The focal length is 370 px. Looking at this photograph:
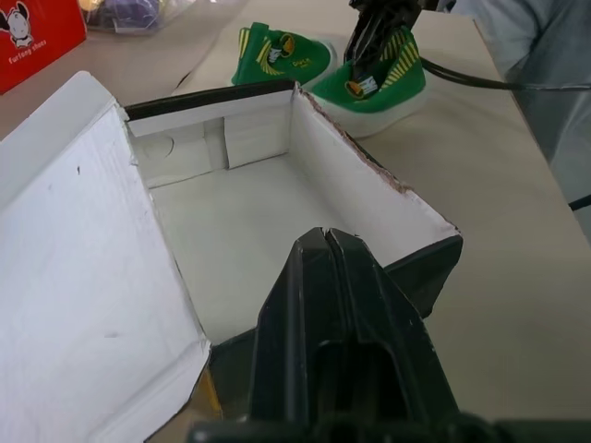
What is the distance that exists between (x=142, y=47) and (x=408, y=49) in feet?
0.970

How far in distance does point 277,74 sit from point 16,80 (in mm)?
263

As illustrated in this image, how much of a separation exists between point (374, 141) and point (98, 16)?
1.179 feet

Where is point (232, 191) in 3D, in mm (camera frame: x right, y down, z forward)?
(-42, -20, 243)

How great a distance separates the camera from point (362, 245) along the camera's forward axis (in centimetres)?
8.0

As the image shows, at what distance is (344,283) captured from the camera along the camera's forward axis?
0.223 ft

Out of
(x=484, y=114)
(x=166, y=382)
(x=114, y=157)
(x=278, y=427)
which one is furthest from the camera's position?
(x=484, y=114)

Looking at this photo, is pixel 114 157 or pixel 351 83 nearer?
pixel 114 157

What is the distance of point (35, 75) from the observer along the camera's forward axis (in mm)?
368

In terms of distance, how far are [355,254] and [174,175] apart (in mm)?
194

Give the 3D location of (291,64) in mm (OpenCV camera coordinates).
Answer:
(-3, -138, 316)

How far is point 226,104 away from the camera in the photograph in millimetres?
220

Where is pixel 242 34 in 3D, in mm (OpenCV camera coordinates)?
(-43, -153, 295)

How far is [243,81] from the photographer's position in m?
0.297

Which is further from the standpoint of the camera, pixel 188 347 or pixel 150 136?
pixel 150 136

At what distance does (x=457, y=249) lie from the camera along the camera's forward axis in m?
0.139

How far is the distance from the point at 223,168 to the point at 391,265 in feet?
0.532

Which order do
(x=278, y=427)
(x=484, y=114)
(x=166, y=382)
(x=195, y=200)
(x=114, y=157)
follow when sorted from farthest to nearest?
(x=484, y=114) → (x=195, y=200) → (x=114, y=157) → (x=166, y=382) → (x=278, y=427)

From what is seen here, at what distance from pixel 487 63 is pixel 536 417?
39.9 cm

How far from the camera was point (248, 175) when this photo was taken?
254mm

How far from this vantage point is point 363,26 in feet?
1.004

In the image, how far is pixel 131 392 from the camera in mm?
106

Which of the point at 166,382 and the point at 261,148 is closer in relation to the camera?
the point at 166,382
